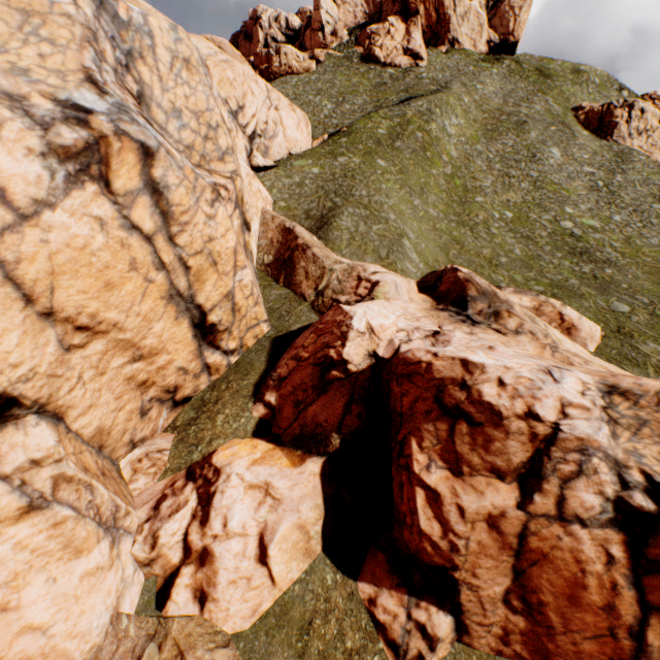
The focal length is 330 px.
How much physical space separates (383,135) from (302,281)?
26.0 metres

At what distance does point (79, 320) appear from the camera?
32.4ft

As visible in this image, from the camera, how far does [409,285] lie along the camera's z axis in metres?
22.2

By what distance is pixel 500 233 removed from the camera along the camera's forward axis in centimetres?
3238

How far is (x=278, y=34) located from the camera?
73.6 m

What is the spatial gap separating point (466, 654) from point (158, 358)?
47.1 feet

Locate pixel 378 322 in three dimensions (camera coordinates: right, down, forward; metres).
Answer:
(2.43, -0.38, 16.38)

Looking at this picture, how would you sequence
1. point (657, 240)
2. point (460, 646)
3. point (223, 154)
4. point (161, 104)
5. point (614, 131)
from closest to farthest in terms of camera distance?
point (460, 646) → point (161, 104) → point (223, 154) → point (657, 240) → point (614, 131)

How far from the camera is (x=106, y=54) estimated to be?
10.3 metres

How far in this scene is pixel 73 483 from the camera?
953 cm

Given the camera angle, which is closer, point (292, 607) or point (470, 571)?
point (470, 571)

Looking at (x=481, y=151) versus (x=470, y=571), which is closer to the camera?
(x=470, y=571)

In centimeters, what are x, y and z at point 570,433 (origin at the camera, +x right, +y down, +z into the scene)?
(741, 319, 1016)

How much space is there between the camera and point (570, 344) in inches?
799

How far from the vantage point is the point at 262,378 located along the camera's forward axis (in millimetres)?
17062

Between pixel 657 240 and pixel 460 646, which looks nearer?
pixel 460 646

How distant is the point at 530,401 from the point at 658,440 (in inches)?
143

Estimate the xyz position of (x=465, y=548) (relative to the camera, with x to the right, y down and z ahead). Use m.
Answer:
(4.09, 6.57, 9.95)

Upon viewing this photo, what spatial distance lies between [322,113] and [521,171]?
31.3 m

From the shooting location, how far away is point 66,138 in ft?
28.3

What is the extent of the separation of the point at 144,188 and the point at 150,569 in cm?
1248

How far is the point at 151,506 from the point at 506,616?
11.9 meters

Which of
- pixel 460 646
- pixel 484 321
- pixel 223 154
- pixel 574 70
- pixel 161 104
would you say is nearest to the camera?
pixel 460 646
